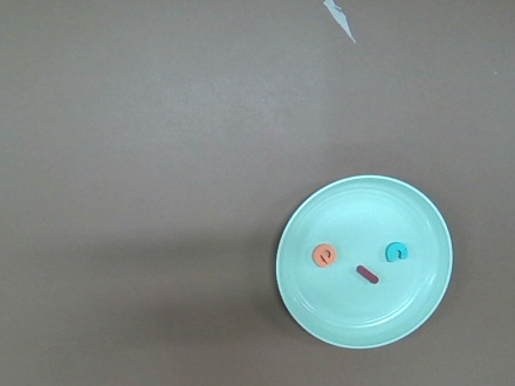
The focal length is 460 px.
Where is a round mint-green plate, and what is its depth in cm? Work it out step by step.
Position in the image: (365, 249)
Endpoints: (276, 262), (452, 262)
Size in the image = 452 - 276 = 176 px
Actual size ≈ 19.6 cm
Depth = focal length * actual size / size in the image = 460 * 19.6 / 176 = 51.2 cm
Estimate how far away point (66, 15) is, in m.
0.475
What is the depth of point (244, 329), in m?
0.537
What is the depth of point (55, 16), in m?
0.475
